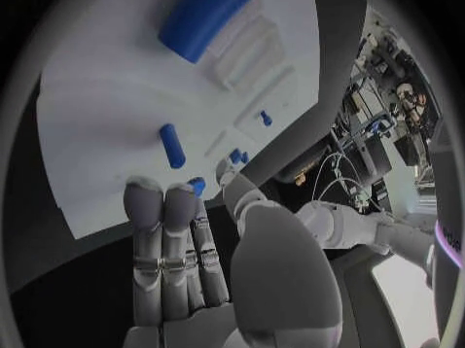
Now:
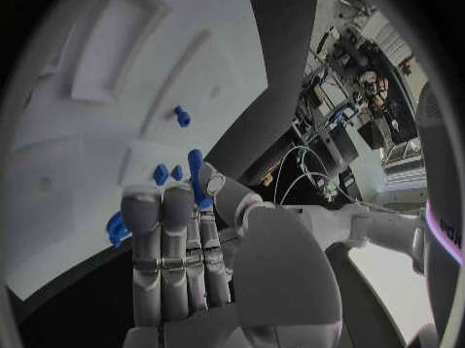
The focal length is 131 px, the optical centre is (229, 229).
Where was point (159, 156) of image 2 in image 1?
[238, 142]
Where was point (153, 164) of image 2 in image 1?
[232, 147]
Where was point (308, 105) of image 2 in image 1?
[346, 110]
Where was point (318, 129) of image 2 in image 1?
[354, 136]
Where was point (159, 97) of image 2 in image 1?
[255, 102]
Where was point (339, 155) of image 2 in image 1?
[373, 165]
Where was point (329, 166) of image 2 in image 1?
[363, 176]
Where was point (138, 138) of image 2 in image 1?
[232, 126]
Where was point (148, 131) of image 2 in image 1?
[240, 123]
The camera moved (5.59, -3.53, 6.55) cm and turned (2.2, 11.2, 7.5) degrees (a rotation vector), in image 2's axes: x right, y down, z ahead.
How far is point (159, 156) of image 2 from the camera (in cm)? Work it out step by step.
In image 1: (238, 142)
Lens distortion: too large to triangulate
Depth ≈ 16.0 cm
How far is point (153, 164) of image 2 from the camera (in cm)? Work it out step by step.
In image 1: (232, 147)
Lens distortion: too large to triangulate
Depth ≈ 16.3 cm
